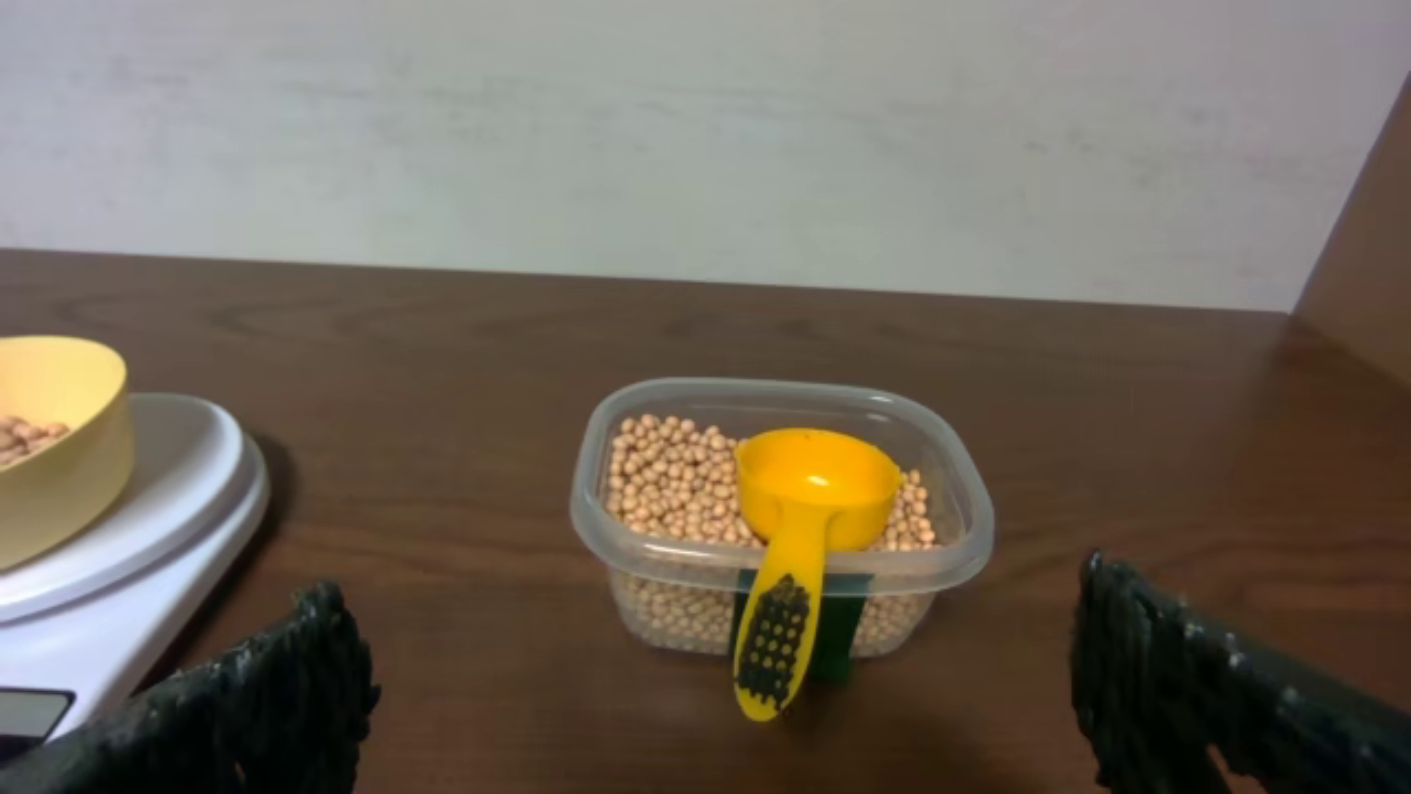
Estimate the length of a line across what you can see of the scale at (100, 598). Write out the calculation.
Real span ~ 5.4 cm
Edge pixels: (59, 547), (176, 634)
Apparent span = sqrt((176 - 59)**2 + (634 - 547)**2) = 146 px
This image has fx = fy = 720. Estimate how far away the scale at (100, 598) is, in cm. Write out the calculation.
Distance from the camera = focal length * real span / apparent span = 720 * 5.4 / 146 = 26.6 cm
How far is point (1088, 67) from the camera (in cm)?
53.2
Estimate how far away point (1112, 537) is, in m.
0.37
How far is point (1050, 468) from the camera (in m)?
0.42
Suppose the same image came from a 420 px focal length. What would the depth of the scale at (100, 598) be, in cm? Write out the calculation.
Distance from the camera = focal length * real span / apparent span = 420 * 5.4 / 146 = 15.5 cm
